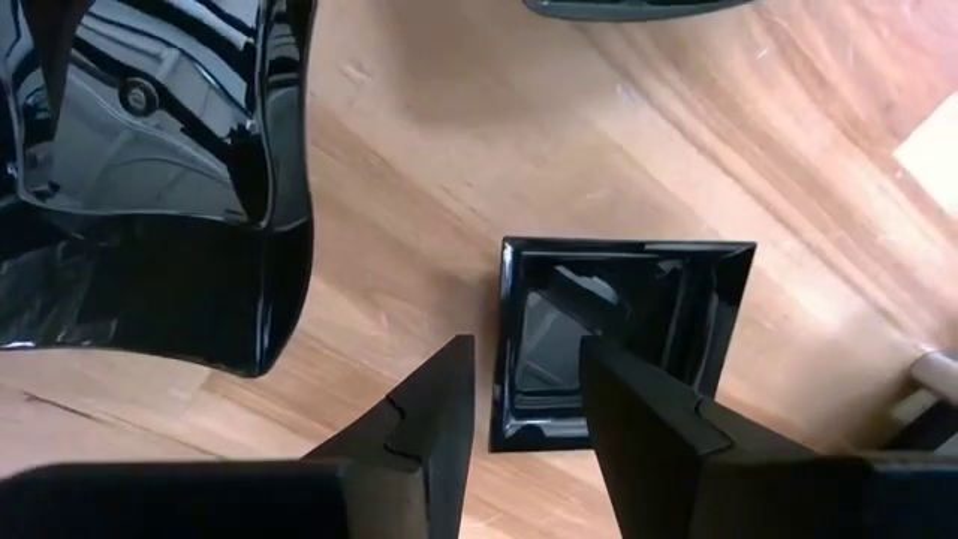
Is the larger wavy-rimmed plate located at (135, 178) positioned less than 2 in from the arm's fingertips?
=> no
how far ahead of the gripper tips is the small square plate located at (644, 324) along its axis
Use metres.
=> 0.028 m
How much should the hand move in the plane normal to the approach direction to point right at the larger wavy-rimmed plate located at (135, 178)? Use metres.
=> left 0.085 m, up 0.038 m
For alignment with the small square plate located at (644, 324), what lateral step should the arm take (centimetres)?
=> right 3.5 cm
